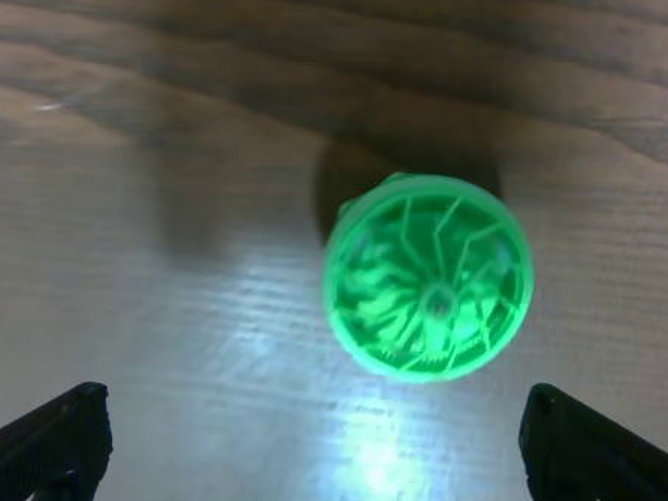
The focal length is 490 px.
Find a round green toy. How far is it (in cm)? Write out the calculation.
Location: (428, 277)
Opposite edges: (325, 278), (534, 278)
Apparent size = 534 - 325 = 209 px
Actual size ~ 5.0 cm
Depth = focal length * actual size / apparent size = 490 * 5.0 / 209 = 11.7 cm
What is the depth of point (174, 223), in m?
0.14
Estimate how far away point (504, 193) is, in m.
0.14
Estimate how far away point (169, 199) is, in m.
0.14
